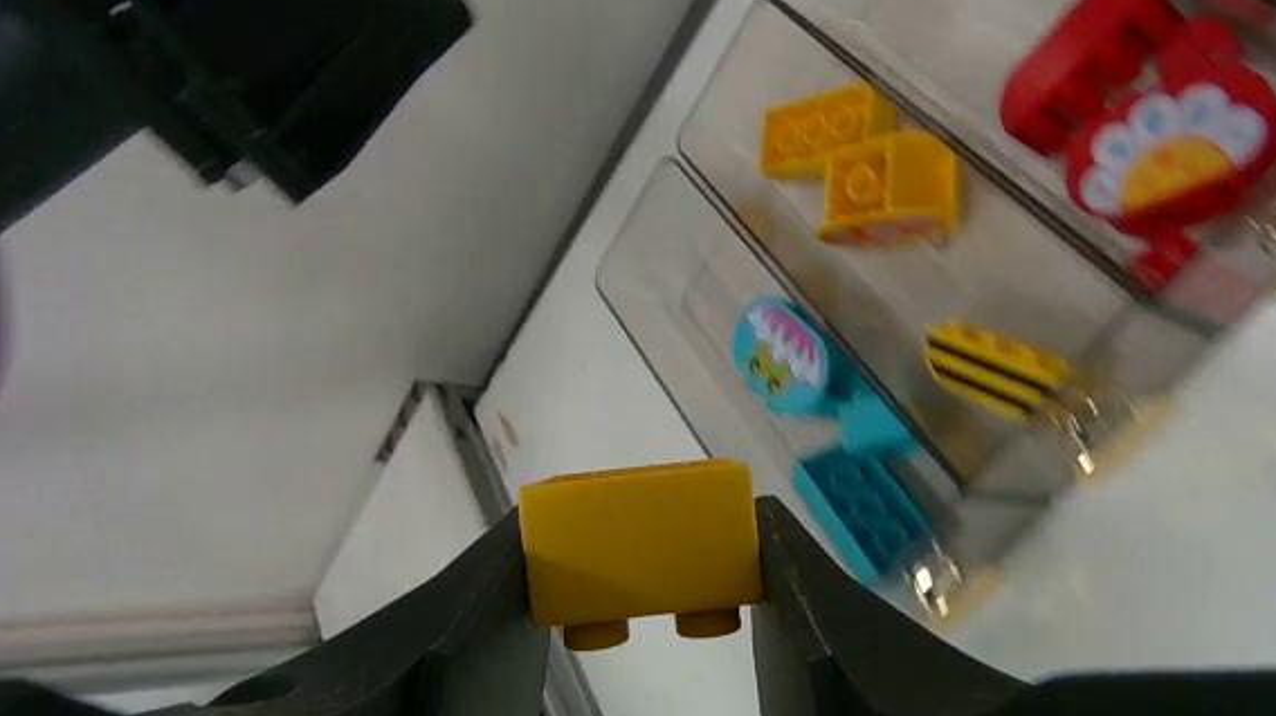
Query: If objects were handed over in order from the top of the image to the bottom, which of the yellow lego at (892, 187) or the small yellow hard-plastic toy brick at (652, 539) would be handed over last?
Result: The small yellow hard-plastic toy brick
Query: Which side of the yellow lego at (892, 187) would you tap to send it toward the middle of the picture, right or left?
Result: Right
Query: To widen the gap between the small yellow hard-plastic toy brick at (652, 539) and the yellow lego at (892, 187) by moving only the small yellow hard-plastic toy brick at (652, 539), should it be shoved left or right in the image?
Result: Left
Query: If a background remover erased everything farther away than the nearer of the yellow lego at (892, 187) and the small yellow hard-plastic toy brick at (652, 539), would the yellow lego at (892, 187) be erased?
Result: Yes
